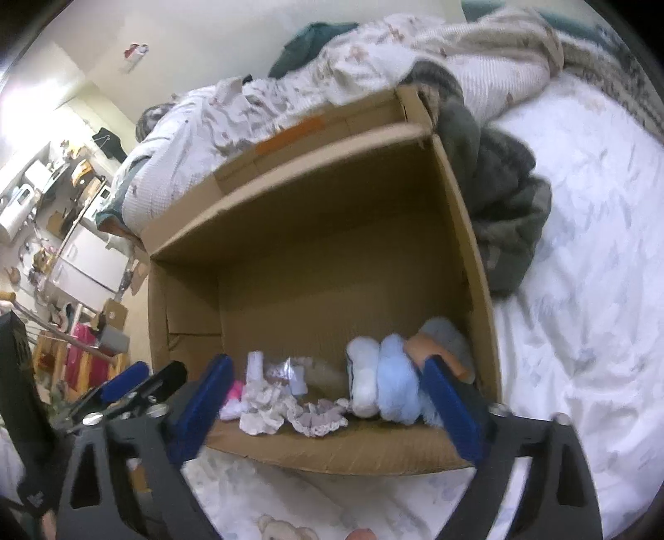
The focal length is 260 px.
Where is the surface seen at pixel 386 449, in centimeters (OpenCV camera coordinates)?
(3.6, 10.3, 13.6)

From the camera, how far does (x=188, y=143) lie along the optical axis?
19.09 inches

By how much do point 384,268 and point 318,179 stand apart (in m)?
0.104

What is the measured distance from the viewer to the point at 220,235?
0.695ft

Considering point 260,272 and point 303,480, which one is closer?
point 303,480

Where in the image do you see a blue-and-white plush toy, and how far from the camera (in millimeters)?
[386, 387], 164 millimeters

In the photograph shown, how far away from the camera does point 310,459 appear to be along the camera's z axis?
141 mm

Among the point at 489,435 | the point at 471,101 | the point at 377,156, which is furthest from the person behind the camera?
the point at 471,101

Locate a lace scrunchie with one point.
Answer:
(320,417)

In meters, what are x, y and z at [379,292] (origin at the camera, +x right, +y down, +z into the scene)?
(0.044, 0.004, 0.226)

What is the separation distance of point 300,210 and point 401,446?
18.6 cm

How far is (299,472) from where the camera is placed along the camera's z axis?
20.2 cm

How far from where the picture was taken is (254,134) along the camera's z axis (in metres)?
0.564

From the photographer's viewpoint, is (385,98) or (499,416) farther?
(385,98)

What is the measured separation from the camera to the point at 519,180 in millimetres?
173

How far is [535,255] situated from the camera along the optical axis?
193 millimetres

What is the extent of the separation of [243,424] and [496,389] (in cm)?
19.3

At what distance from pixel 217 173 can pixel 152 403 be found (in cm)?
34.0

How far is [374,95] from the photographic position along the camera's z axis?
239 mm
